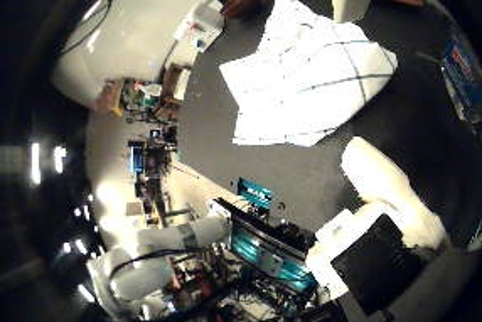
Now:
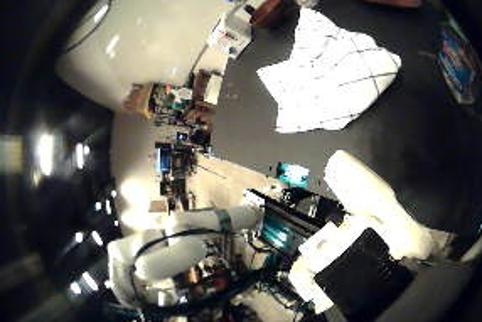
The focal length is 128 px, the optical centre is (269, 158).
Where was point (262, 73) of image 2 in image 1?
[225, 69]
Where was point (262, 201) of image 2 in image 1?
[228, 214]
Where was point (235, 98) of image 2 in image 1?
[199, 97]
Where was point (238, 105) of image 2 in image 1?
[201, 105]
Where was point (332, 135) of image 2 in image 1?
[301, 152]
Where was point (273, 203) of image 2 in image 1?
[241, 215]
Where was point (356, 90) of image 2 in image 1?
[336, 94]
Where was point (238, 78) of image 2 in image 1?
[202, 74]
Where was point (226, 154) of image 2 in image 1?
[188, 161]
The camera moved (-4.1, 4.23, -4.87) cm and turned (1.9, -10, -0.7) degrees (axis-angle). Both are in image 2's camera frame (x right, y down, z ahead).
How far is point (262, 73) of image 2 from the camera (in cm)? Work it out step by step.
Match in image 1: (225, 69)
Lens distortion: too large to triangulate
Depth: about 36.5 cm
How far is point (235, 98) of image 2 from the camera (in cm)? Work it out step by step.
Match in image 1: (199, 97)
Lens distortion: too large to triangulate
Depth: about 53.9 cm
